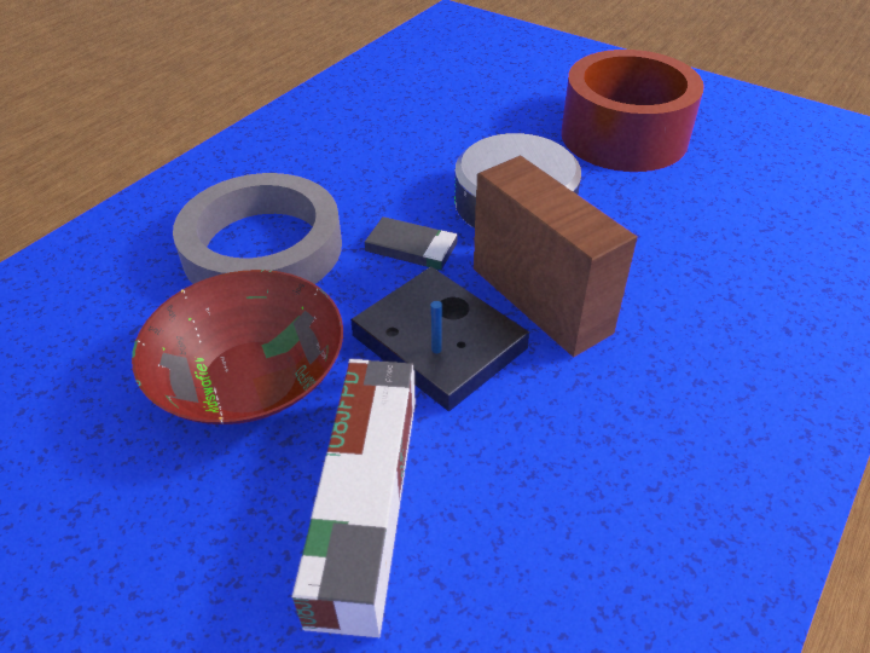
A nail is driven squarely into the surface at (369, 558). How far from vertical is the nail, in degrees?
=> 0 deg
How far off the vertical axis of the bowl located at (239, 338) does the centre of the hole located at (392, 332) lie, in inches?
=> 3.2 inches
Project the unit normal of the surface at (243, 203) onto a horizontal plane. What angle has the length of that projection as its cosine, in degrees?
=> 0 deg
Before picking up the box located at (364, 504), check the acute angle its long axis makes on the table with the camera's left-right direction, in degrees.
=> 84 deg
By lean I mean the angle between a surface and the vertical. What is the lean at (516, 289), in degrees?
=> 0 deg
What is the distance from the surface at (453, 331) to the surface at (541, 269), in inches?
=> 2.4 inches
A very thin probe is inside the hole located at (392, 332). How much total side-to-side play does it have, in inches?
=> 0.3 inches
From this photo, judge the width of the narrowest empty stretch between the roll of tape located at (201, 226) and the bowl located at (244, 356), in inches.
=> 0.4 inches
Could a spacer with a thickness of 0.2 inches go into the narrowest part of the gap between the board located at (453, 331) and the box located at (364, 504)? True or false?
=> true
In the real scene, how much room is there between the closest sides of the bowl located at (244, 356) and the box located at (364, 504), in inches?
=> 0.3 inches
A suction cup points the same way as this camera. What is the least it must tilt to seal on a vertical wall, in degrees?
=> 46 deg
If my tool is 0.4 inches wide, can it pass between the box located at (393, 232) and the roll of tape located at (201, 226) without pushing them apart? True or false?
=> true
